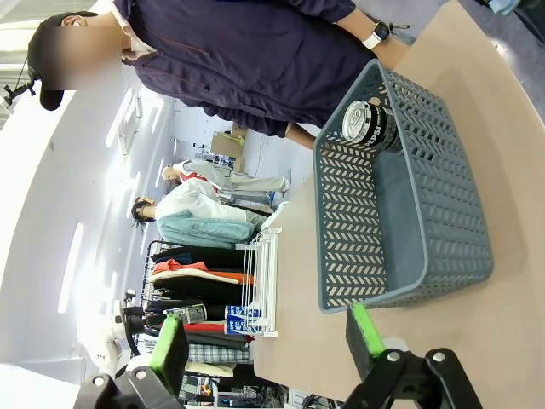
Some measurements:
Q1. depth from camera for point [504, 187]
A1. The z-distance from the camera to point [504, 187] is 0.322 meters.

Q2. i need the depth for point [456, 101]
A2. The distance from the camera to point [456, 101] is 0.445 meters.

Q3. how far away is point [474, 89] from point [534, 218]
A3. The vector from point [534, 218] to point [474, 89] has a length of 0.241 meters.

Q4. Would point [515, 286] be farther from the viewpoint than point [474, 89]?
A4. No

Q5. Would you say point [422, 329] or point [525, 151] is farther from the camera?
A5. Between point [422, 329] and point [525, 151], the more distant from the lens is point [422, 329].

